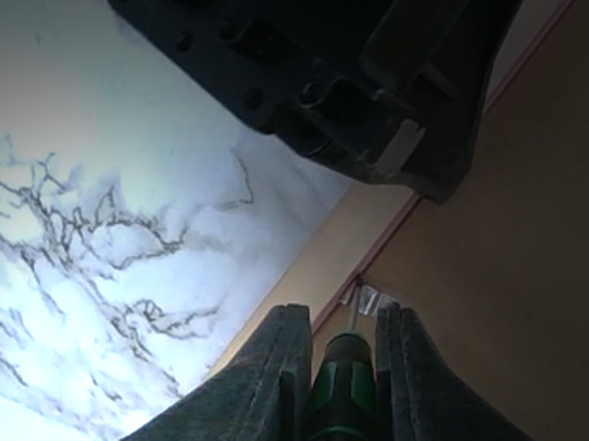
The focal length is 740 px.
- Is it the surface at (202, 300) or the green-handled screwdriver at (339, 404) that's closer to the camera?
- the green-handled screwdriver at (339, 404)
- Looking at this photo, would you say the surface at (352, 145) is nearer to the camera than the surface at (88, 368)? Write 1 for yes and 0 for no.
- 1
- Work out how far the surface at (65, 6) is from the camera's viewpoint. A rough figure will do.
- 25 cm
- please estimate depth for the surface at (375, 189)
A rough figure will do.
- 20 cm
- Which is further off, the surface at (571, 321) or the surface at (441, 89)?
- the surface at (571, 321)
